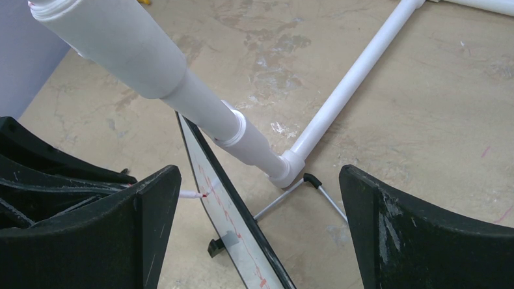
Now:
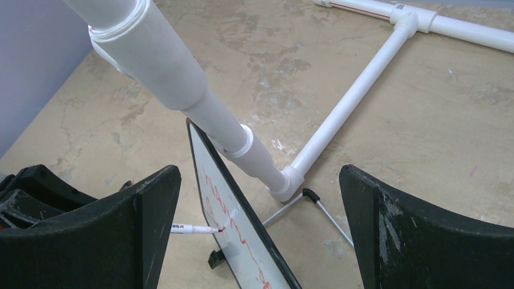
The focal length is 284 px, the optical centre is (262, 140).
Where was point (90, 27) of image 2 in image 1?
[30, 3]
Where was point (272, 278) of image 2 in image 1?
[268, 276]
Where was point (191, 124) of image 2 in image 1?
[179, 113]
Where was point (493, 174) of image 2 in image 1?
[507, 154]
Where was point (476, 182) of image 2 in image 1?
[488, 164]
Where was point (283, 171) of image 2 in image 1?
[282, 156]
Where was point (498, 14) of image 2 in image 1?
out of view
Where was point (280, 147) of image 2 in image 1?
[280, 130]
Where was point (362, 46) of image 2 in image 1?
[366, 19]
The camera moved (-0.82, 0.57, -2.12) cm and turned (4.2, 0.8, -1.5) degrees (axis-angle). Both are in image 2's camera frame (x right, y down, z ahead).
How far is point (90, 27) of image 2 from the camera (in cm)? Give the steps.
In image 1: (30, 3)
Lens distortion: small
Corrected for the turn = (30, 3) rotated by (-4.2, -0.8, 1.5) degrees = (34, 21)
Disparity in x = 34 − 90 = -56 px
Pixels from centre = 34 − 262 = -228 px
Depth = (focal length × move right − pixels from centre × move ahead) / disparity = (284 × (-0.82) − (-228) × (-2.12)) / (-56) = (-232.88 − 483.36) / (-56) = -716.24 / (-56) = 12.8 cm
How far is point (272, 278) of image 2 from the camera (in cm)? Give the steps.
In image 1: (268, 276)
Lens distortion: small
Corrected for the turn = (268, 276) rotated by (-4.2, -0.8, 1.5) degrees = (260, 303)
Disparity in y = 303 − 278 = 25 px
Pixels from centre = 303 − 140 = 163 px
Depth = (focal length × move down − pixels from centre × move ahead) / disparity = (284 × 0.57 − 163 × (-2.12)) / 25 = (161.88 − (-345.56)) / 25 = 507.44 / 25 = 20.3 cm
